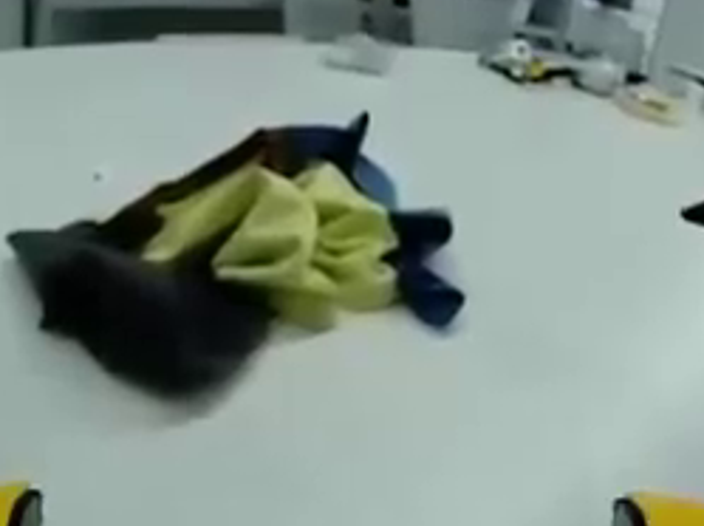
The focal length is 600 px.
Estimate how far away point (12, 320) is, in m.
0.346
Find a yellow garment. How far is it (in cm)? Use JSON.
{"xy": [306, 238], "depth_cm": 38.4}
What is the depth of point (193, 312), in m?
0.337
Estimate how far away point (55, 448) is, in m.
0.270
